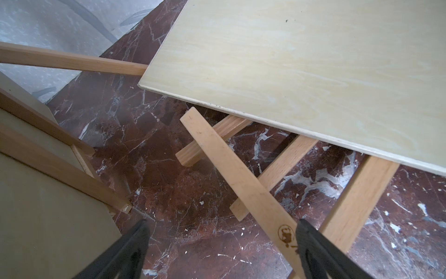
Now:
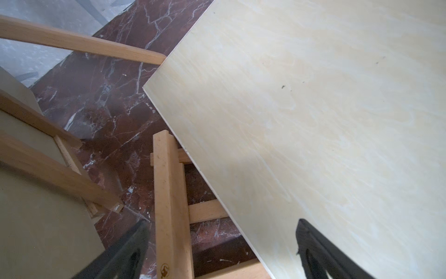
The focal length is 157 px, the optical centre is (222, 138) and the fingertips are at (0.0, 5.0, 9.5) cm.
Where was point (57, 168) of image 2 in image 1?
[73, 171]
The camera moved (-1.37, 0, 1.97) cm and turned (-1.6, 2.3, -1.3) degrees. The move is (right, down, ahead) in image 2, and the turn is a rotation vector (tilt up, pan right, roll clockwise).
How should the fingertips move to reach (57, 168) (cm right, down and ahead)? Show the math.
Same point in image 1: (73, 171)
Lens distortion: small
Without the rotation = (73, 171) rotated by (1.6, -2.3, 1.3) degrees = (61, 164)
Shift in x = 61 - 57 = 4 px, too small to triangulate
Depth ≈ 16.4 cm
Right of the camera ≈ -17.3 cm
Down from the camera ≈ 2.9 cm
Offset = (right, down, depth) - fingertips = (-17.3, 2.9, 16.4) - (0.0, 5.0, 9.5) = (-17.3, -2.1, 6.9) cm
Would the fingertips close on that exact spot? no
